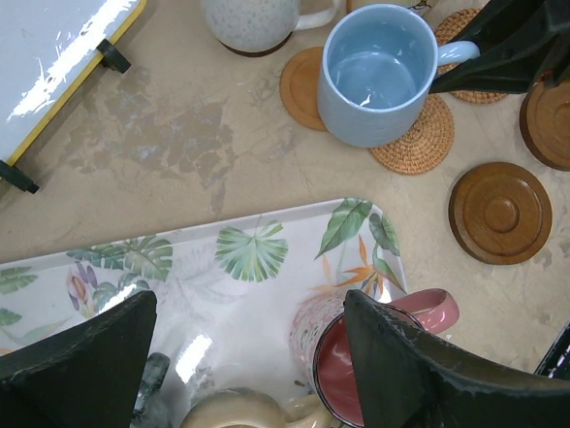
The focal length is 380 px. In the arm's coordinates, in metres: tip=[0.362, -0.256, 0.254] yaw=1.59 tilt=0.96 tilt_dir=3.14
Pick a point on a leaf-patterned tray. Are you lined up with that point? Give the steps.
Leaf-patterned tray: pixel (199, 251)
Where the gripper would land, going straight down: (250, 291)
Error right in the image: about -0.050 m
Error up in the image: about 0.038 m
Image right, in the arm's axes = (cos(yaw), sin(yaw)) = (cos(1.59), sin(1.59)) = (-0.019, 1.000)
Image up, in the arm's axes = (-sin(yaw), cos(yaw)) = (-1.000, -0.019)
Move = error right * image right + error up * image up = -0.050 * (-0.019, 1.000) + 0.038 * (-1.000, -0.019) = (-0.037, -0.051) m
Target = tip + move = (0.362, -0.256) + (-0.037, -0.051) = (0.325, -0.307) m
Distance to move = sqrt((-0.037)^2 + (-0.051)^2) = 0.063 m
Lined up (within 0.02 m)? 0.063 >= 0.02, so no
